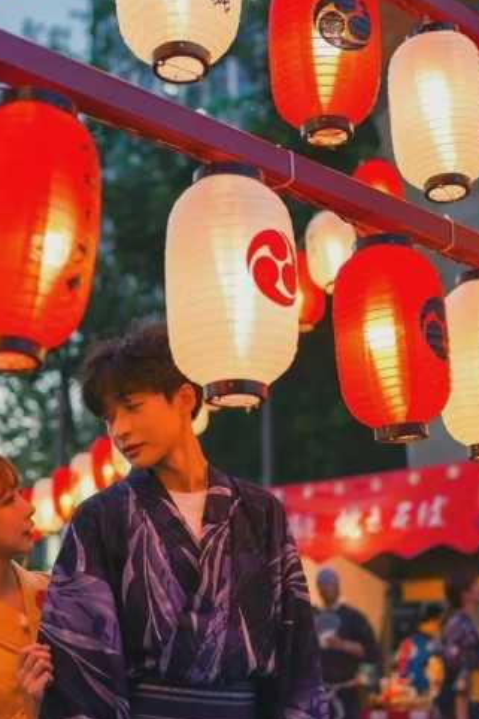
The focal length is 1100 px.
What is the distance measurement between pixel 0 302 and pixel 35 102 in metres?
0.71

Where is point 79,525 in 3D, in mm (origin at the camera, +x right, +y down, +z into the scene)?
(-350, 364, 2416)

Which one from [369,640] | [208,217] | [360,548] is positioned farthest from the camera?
[360,548]

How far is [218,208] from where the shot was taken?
4.12m

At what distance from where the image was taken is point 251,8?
24.1 metres

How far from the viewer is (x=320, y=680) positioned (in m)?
2.61

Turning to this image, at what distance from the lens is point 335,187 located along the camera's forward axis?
496 cm

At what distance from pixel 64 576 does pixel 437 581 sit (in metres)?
12.8

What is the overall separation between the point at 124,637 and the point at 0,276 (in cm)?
121

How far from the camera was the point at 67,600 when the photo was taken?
2339 millimetres

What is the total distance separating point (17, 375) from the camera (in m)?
3.39

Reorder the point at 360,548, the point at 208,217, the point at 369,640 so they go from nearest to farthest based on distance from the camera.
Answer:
the point at 208,217 → the point at 369,640 → the point at 360,548

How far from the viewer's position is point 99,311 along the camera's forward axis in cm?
2186

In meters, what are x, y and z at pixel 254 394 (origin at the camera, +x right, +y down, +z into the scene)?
(0.05, 0.12, 3.90)

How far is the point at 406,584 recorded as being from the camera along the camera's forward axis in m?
15.0

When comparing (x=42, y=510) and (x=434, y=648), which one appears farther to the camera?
(x=42, y=510)

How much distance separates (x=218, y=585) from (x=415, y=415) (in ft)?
7.72

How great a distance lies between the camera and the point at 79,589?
234 cm

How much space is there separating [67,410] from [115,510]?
765 inches

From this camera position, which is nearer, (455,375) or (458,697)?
(455,375)

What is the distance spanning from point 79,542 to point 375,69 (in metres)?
3.20

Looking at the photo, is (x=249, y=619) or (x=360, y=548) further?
(x=360, y=548)

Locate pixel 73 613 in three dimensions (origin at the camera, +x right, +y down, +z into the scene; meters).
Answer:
(-0.35, 0.53, 2.32)
